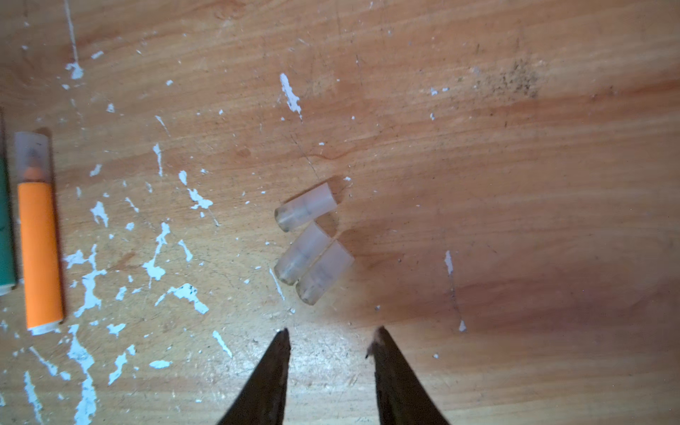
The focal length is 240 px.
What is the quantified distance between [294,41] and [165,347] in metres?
0.211

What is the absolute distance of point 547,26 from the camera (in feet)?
0.453

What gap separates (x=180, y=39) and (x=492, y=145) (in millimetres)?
221

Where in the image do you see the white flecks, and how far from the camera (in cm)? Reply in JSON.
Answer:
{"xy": [88, 280], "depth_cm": 17.1}

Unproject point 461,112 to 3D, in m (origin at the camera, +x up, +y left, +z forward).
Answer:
(0.052, -0.077, 0.142)

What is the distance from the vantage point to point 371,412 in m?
0.138

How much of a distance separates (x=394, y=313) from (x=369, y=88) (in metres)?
0.130

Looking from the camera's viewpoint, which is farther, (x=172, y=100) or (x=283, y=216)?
(x=172, y=100)

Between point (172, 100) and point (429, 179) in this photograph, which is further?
point (172, 100)

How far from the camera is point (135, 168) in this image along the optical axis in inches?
6.75

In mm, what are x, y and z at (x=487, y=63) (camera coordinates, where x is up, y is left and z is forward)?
(79, -93, 141)

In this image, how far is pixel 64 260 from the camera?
6.87 inches

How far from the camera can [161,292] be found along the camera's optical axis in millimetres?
162

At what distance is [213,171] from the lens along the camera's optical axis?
0.533 ft

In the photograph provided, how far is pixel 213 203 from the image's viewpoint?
0.528ft

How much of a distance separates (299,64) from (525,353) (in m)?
0.208

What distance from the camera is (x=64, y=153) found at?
181 mm
